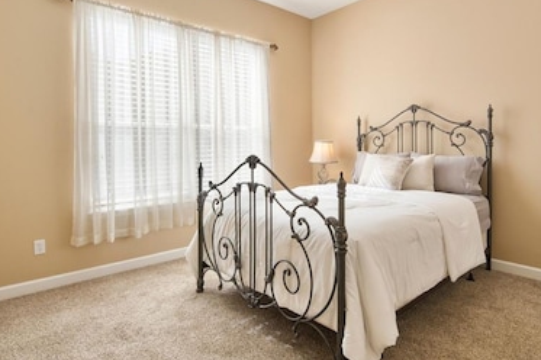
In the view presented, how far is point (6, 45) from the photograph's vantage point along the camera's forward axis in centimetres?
294

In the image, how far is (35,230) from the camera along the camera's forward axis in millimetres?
3164

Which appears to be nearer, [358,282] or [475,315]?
[358,282]

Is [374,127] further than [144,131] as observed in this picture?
Yes

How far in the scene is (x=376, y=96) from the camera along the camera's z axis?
412 cm

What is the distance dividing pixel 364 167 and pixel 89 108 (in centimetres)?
258

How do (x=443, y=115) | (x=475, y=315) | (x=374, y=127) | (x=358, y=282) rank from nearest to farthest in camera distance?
(x=358, y=282) < (x=475, y=315) < (x=443, y=115) < (x=374, y=127)

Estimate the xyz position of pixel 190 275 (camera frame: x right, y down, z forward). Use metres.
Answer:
(-0.68, 0.84, 3.45)

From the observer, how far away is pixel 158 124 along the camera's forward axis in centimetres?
362

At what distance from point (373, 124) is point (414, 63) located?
846mm

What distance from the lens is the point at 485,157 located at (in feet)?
10.3

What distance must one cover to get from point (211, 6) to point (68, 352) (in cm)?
334

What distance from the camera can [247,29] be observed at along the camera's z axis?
4.24 meters

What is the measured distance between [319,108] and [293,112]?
15.0 inches

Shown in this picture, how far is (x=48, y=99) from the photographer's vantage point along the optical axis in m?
3.13

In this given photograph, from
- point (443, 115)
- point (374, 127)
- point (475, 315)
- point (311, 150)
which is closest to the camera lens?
point (475, 315)

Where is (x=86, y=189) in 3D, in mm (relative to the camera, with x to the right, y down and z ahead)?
(-1521, 61, 3285)

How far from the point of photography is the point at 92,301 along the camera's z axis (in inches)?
117

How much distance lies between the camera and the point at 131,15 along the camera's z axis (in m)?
3.40

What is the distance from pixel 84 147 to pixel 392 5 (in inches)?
136

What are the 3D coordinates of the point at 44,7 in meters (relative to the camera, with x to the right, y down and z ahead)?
(-1.79, -1.40, 3.05)

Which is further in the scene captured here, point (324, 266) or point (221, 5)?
point (221, 5)

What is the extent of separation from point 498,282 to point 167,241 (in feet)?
10.1
